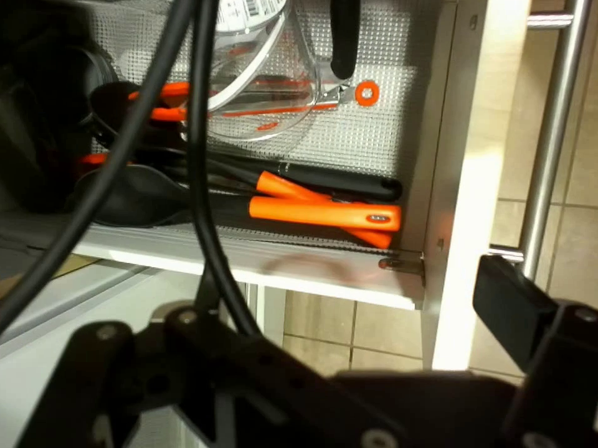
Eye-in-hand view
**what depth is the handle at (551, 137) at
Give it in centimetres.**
Roughly 25.4 centimetres from the viewpoint.

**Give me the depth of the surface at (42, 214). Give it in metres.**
Roughly 0.480 metres.

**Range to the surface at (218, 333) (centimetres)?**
Roughly 10.7 centimetres from the viewpoint.

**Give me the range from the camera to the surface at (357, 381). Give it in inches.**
Looks like 3.8 inches.

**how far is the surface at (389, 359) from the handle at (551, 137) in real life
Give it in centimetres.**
Roughly 87.1 centimetres in a straight line.

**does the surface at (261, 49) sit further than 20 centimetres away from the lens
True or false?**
true

